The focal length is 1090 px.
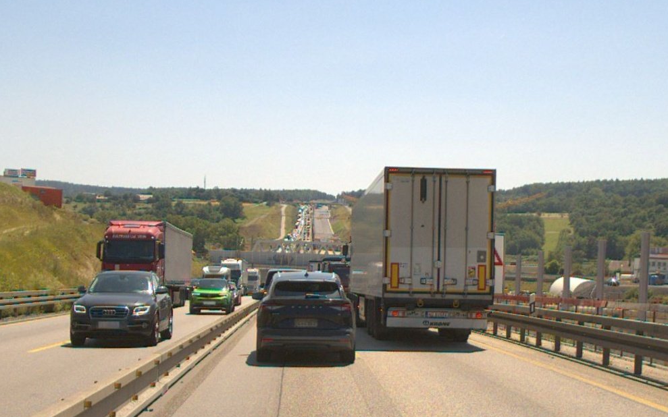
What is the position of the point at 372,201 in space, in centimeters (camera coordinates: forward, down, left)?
(2952, -17, -104)

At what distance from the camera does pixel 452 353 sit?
22000 mm

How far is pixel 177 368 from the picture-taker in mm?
16157

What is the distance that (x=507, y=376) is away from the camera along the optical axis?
17295 mm

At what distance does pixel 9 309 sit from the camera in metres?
39.1

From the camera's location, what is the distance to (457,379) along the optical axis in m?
16.6

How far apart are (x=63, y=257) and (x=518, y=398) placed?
67.6 metres

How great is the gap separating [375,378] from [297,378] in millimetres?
1282

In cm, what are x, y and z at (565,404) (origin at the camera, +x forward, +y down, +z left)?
(1358, 235, -290)

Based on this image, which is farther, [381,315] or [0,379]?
[381,315]

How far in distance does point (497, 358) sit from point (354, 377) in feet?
17.3

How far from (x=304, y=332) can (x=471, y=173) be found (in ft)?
24.7

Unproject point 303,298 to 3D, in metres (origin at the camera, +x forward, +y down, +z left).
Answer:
(18.73, 1.48, 0.52)

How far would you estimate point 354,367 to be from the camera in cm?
1864

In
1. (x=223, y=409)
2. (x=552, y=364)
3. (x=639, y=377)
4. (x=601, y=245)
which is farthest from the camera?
(x=601, y=245)

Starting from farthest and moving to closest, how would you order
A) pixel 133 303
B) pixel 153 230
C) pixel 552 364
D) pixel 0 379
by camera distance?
pixel 153 230 → pixel 133 303 → pixel 552 364 → pixel 0 379

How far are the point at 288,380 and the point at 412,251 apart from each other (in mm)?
9374

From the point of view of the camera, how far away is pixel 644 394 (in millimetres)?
15002

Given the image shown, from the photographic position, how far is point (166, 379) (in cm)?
1451

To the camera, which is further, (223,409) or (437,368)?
(437,368)

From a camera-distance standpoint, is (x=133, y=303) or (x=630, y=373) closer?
(x=630, y=373)

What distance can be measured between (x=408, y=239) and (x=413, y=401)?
11466mm

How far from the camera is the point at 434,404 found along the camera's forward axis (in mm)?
13170
